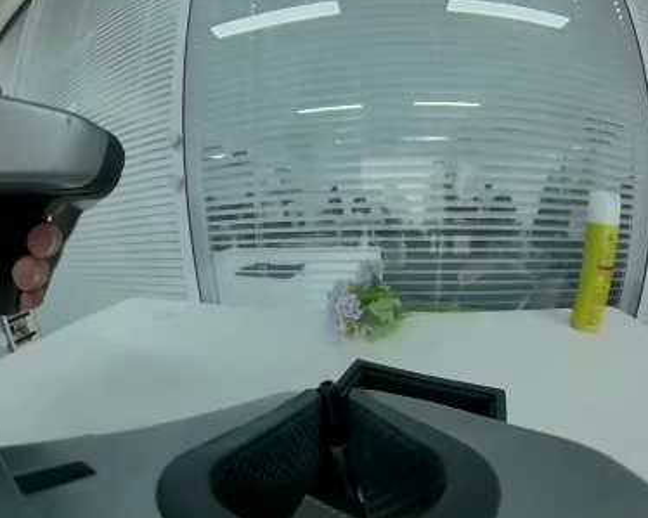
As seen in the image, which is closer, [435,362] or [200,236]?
[435,362]

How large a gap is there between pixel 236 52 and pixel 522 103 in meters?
0.594

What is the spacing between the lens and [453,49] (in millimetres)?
378

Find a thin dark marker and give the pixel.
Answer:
[330,401]

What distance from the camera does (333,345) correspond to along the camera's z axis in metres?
0.403

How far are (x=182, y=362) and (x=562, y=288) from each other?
72.2 cm

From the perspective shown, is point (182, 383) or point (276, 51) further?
point (276, 51)

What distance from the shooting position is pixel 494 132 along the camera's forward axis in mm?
397

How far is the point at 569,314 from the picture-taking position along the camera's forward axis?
39.1 cm

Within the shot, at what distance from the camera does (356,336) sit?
1.371 feet

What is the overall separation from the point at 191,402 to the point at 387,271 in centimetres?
39.2

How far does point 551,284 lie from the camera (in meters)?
0.423

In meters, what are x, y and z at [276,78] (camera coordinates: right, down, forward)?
(-0.102, -0.365, 0.468)

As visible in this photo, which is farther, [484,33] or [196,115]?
[196,115]

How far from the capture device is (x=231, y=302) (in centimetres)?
60.3

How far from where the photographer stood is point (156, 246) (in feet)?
2.004

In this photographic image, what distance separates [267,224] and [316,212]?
108 mm

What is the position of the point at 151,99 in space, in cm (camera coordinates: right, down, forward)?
(-43.7, -39.4, 53.6)
